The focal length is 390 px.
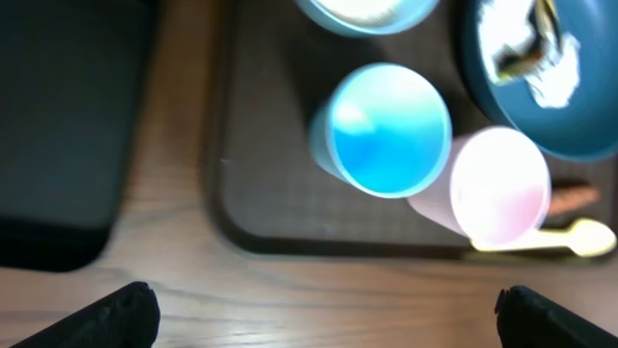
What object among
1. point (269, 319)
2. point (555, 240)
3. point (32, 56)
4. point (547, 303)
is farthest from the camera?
point (555, 240)

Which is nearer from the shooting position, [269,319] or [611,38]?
[269,319]

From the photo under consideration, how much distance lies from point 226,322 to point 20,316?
12.8 cm

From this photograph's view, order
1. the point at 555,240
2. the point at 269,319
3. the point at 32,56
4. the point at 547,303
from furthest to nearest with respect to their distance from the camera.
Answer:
the point at 555,240 > the point at 269,319 > the point at 32,56 > the point at 547,303

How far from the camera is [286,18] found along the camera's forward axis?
0.948ft

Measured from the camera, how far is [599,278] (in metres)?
0.379

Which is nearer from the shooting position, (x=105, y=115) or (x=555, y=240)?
(x=105, y=115)

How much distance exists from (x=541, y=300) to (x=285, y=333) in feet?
0.804

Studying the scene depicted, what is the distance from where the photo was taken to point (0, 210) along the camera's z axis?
9.67 inches

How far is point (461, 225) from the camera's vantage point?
0.766 feet

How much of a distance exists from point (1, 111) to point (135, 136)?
77 millimetres

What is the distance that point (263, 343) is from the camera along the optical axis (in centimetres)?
29.2

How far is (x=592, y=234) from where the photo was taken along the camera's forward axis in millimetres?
359

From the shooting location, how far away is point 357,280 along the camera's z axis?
310 mm

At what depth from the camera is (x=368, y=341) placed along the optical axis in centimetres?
31.5

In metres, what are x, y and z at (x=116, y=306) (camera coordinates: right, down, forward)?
(-0.040, 0.027, 0.082)

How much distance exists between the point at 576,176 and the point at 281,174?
0.292m

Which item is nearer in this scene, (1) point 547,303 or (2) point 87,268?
(1) point 547,303

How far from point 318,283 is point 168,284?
10.9cm

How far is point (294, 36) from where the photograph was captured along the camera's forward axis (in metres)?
0.291

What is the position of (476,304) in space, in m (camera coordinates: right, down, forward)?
(0.151, 0.117, 0.341)

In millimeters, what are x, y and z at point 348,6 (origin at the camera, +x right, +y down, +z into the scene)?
(29, -122, 278)

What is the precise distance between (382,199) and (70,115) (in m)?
0.228
